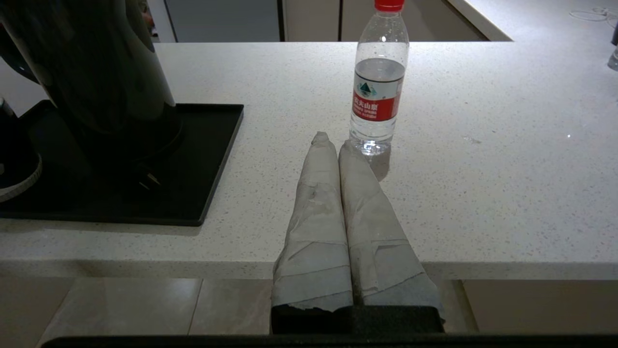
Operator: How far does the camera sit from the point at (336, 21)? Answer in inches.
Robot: The estimated depth of the point at (336, 21) from the camera is 67.1 inches.
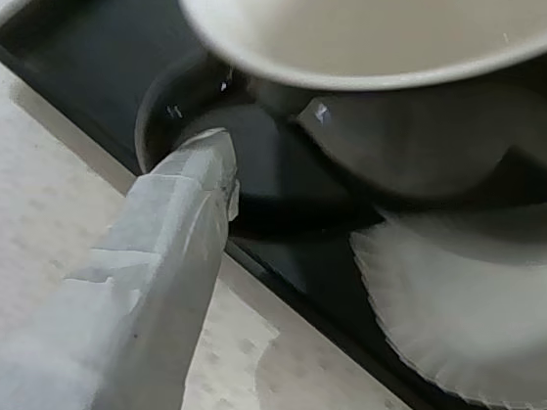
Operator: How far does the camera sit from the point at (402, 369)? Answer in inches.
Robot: The estimated depth of the point at (402, 369) from the camera is 6.7 inches.
